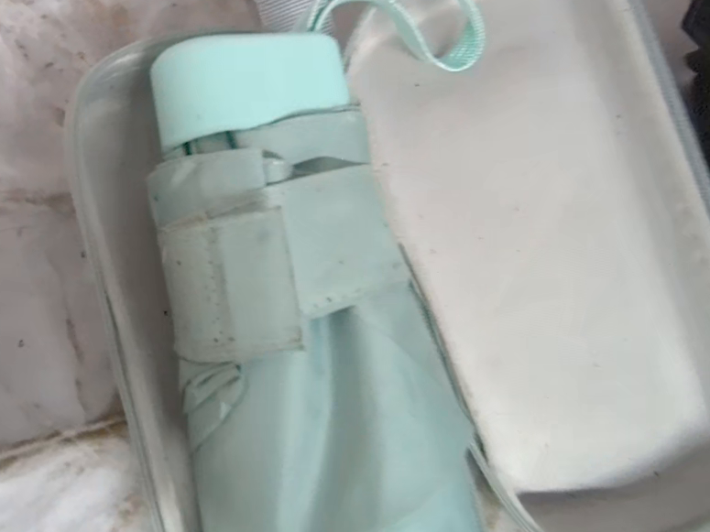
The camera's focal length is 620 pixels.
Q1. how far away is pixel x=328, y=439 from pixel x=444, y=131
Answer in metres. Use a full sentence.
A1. In the real scene, pixel x=444, y=131 and pixel x=328, y=439 are separated by 0.118 m, point to point.

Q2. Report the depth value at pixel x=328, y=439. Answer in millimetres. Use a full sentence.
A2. Looking through the camera, pixel x=328, y=439 is about 149 mm away.

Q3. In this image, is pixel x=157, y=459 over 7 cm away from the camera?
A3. Yes.

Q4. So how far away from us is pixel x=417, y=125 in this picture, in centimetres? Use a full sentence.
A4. Pixel x=417, y=125 is at a depth of 22.1 cm.

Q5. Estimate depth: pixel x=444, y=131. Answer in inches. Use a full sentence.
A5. Relative to the camera, pixel x=444, y=131 sits at a depth of 9.0 in.

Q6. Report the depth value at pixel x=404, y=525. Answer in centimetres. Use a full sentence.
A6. The distance between the lens and pixel x=404, y=525 is 15.0 cm.

